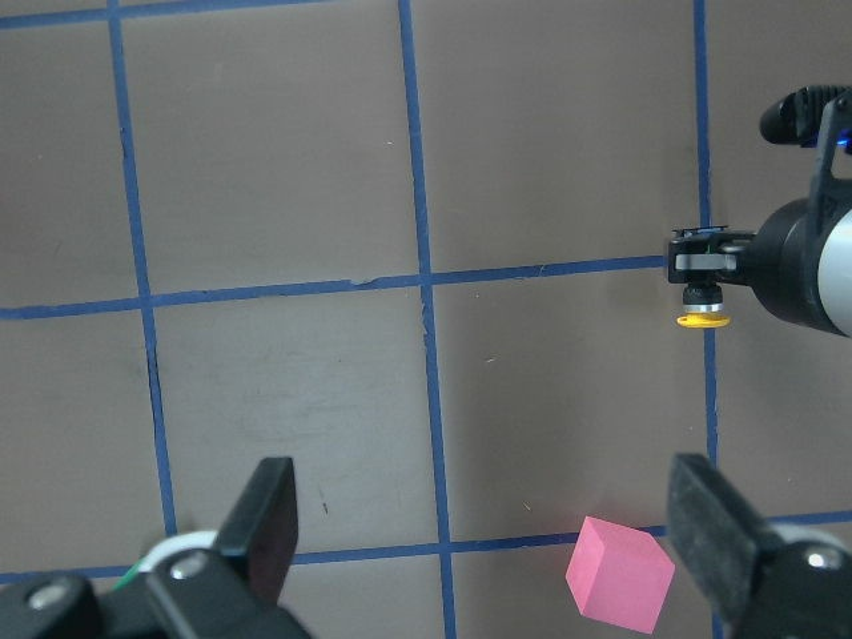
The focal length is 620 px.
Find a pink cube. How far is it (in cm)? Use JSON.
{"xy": [619, 573], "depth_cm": 48.2}
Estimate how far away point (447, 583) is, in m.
0.553
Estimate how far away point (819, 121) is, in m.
0.316
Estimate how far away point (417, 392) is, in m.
0.536
